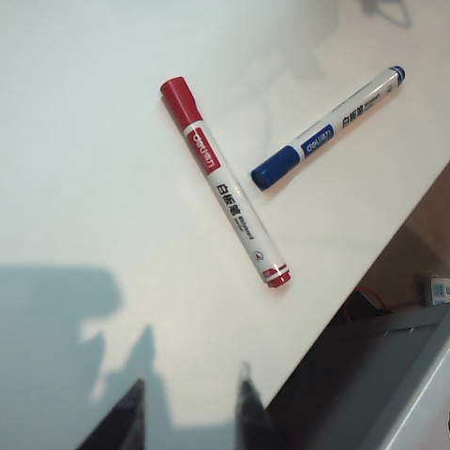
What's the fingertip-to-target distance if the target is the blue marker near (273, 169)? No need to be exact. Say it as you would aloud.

Nineteen centimetres

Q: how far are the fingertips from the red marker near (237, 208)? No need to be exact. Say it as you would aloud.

Seventeen centimetres

